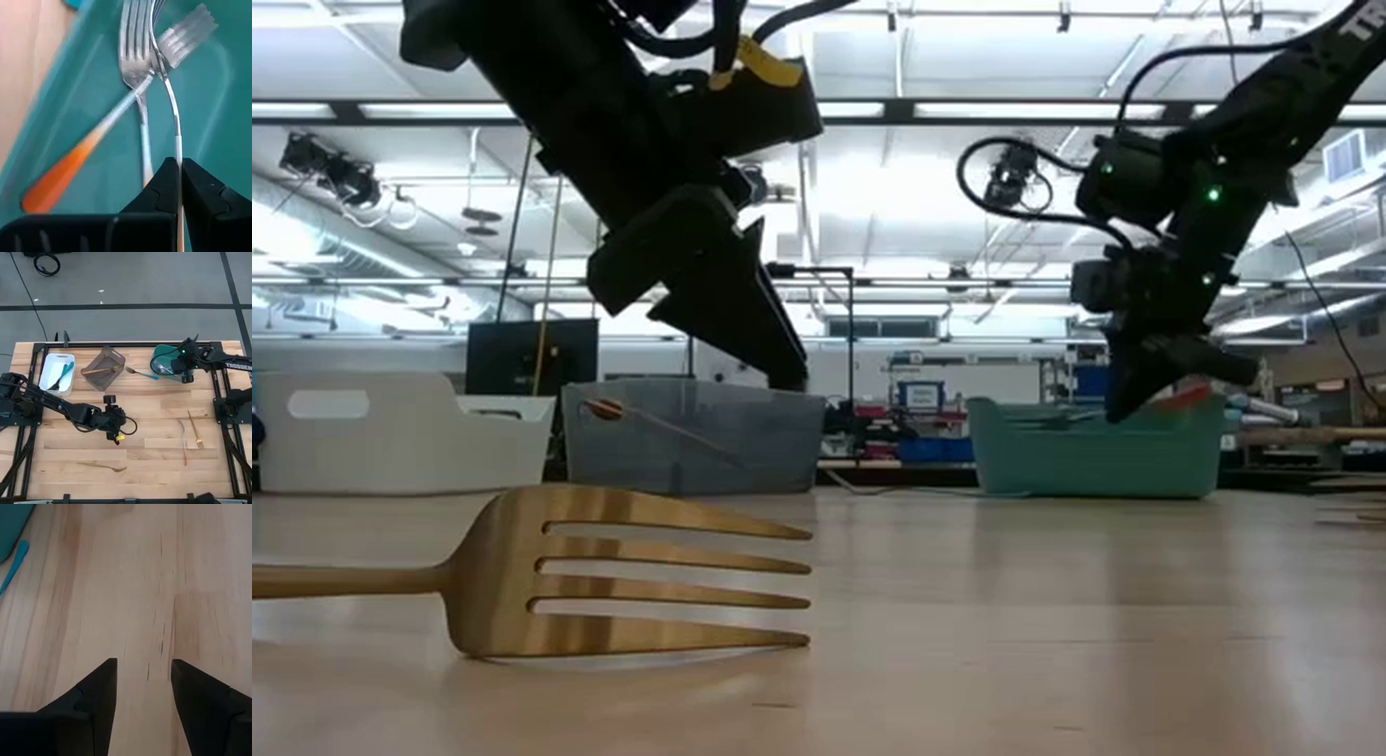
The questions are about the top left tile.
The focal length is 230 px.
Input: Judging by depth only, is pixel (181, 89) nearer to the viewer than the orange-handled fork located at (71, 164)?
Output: No.
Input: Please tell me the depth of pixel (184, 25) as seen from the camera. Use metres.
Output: 0.162 m, roughly.
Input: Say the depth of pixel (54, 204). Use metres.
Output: 0.149 m.
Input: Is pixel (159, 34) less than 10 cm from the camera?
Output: No.
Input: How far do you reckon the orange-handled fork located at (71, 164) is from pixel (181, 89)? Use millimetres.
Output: Estimated: 96 mm.
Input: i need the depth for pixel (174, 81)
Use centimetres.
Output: Pixel (174, 81) sits about 17.1 cm away.
